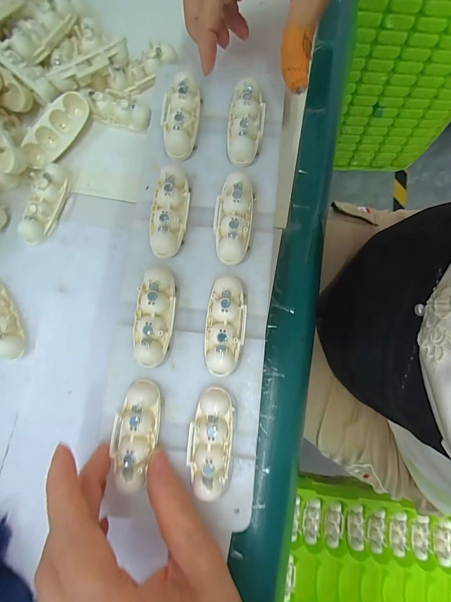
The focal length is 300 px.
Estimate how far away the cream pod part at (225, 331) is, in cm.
19.3
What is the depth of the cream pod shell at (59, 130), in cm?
22.9
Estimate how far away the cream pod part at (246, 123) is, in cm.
21.8
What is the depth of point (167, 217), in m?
0.198
